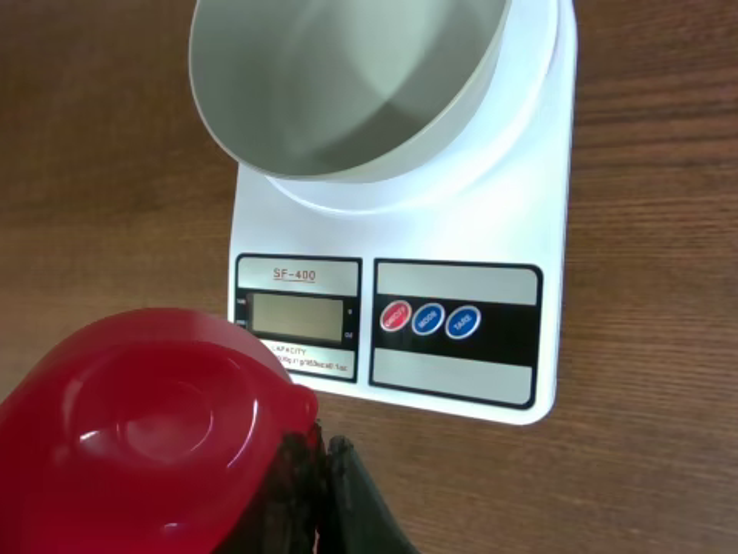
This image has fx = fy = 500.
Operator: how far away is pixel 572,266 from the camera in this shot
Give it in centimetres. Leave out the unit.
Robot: 21.1
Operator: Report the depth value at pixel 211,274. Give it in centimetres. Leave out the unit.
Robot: 27.9
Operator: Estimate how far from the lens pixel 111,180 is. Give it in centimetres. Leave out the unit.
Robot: 31.9
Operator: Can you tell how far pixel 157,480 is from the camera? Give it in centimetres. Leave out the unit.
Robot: 10.0
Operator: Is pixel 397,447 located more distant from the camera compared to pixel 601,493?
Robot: Yep
